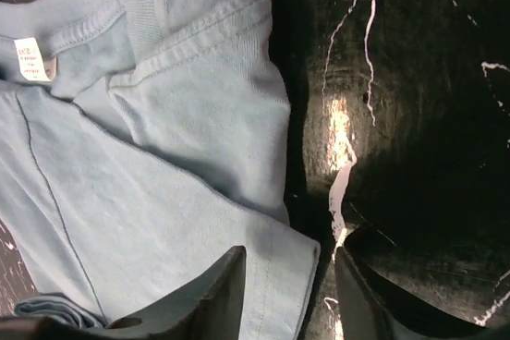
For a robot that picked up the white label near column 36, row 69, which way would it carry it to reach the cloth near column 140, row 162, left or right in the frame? Right.
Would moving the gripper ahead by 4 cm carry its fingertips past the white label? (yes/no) No.
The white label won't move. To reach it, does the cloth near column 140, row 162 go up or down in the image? Up.
